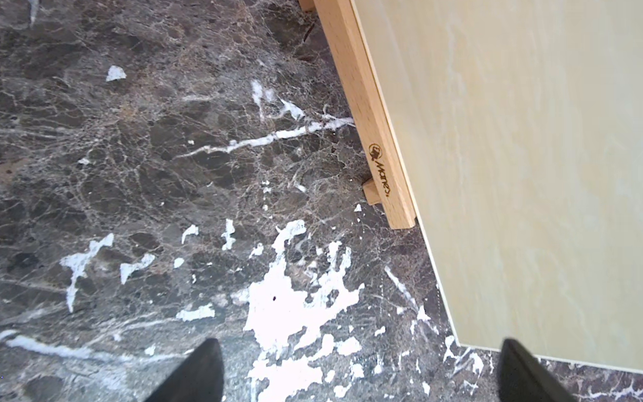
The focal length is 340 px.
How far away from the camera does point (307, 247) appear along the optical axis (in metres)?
0.28

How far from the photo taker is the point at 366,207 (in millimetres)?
295

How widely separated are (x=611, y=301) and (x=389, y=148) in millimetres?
155

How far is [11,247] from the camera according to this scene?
20.7 centimetres

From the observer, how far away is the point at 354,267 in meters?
0.29

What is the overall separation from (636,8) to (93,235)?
29.8 cm

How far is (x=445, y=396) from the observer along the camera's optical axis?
351 mm

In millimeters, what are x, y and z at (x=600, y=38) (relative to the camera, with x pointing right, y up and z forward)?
(127, 69, 137)

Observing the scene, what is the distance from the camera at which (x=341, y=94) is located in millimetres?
276

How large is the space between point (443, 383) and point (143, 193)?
31.1 cm

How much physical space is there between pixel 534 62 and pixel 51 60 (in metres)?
0.26

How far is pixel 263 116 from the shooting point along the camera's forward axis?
25.2 cm

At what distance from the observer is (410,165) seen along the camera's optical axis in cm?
23.6

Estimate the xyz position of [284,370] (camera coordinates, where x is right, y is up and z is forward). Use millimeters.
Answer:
(-26, -117, 278)

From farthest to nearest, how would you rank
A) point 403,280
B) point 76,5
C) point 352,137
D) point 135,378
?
point 403,280 > point 352,137 > point 135,378 > point 76,5

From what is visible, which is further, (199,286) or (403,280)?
(403,280)

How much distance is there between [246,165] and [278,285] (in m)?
0.09

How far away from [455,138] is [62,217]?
0.763 feet

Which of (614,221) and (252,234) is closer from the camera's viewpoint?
(614,221)

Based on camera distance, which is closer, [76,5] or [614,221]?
[614,221]

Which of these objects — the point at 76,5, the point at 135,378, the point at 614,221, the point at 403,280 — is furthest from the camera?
the point at 403,280

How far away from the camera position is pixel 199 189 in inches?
9.50

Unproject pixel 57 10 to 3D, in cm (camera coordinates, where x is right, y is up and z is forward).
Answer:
(-14.8, 10.2, 20.2)
